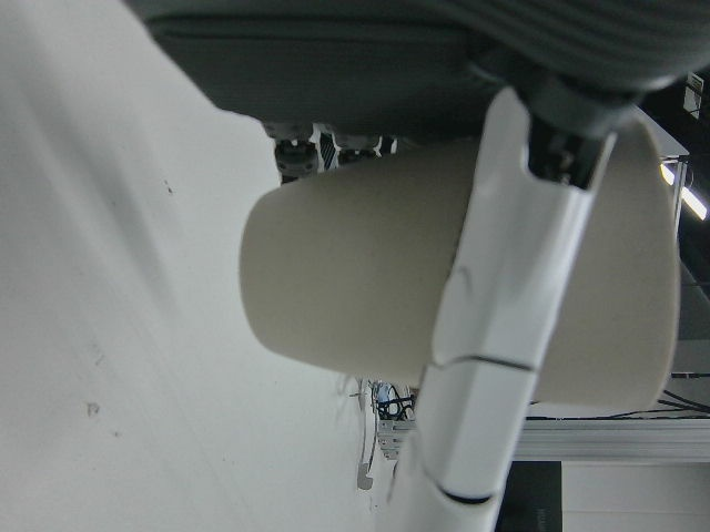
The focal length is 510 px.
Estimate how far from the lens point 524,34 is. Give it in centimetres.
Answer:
6.1 cm
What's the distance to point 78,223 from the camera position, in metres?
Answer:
0.248 m
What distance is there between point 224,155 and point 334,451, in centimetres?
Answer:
38.6 cm
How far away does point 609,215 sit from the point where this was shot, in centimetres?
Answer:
9.4 cm
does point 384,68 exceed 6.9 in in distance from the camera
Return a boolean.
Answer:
False
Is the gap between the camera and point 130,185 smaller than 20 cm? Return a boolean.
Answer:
False
